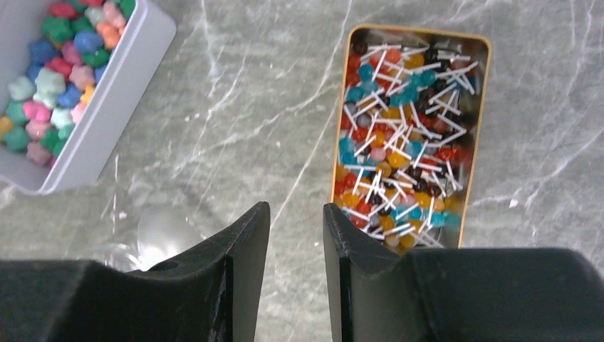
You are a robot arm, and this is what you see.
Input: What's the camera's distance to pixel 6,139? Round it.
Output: 29 centimeters
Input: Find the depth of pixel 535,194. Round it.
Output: 31 centimeters
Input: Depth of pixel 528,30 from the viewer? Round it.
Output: 29 centimeters
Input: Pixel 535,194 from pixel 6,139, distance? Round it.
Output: 51 centimeters
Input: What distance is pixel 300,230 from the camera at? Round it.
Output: 31 centimeters
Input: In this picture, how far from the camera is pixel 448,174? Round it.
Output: 29 centimeters
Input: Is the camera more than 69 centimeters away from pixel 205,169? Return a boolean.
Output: false
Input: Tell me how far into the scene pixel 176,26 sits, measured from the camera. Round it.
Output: 29 centimeters
